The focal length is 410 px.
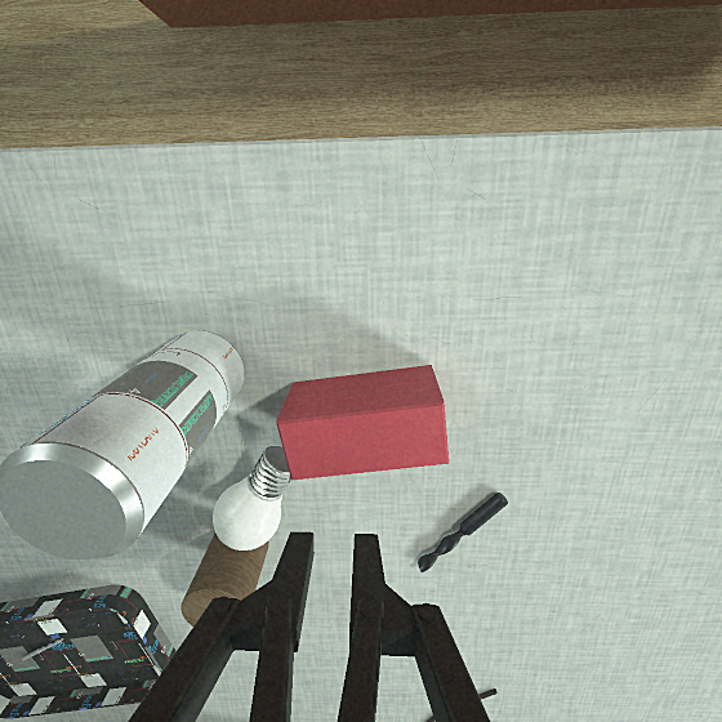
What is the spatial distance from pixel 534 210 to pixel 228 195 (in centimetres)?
17.2

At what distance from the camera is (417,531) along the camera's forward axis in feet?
1.04

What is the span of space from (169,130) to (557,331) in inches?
45.43

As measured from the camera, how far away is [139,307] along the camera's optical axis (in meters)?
0.25

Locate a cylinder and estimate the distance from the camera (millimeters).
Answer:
(222, 576), 270 millimeters

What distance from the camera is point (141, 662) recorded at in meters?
0.38

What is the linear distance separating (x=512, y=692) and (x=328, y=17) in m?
1.25

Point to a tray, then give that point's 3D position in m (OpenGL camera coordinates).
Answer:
(84, 654), at (-0.259, -0.275, -0.380)

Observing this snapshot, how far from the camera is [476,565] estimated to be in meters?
0.33

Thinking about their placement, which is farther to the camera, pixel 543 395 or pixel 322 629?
pixel 322 629

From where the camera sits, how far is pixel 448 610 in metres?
0.35

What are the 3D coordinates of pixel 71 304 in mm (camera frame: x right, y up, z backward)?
(-182, 35, -255)

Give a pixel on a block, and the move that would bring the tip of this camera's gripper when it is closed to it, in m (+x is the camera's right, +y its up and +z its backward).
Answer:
(364,423), offset (0.011, 0.027, -0.084)

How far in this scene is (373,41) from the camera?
3.147 ft

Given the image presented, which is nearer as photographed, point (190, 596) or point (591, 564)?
point (190, 596)

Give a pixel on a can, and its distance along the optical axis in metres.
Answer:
(120, 450), 0.147 metres

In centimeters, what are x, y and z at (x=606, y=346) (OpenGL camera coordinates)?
(15.4, 0.9, -25.5)

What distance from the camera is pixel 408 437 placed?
22.2 cm

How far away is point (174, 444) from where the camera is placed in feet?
0.57

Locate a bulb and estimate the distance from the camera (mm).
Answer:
(253,503), 263 mm

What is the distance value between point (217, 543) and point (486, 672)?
0.927 feet

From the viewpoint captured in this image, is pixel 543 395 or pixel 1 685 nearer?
pixel 543 395
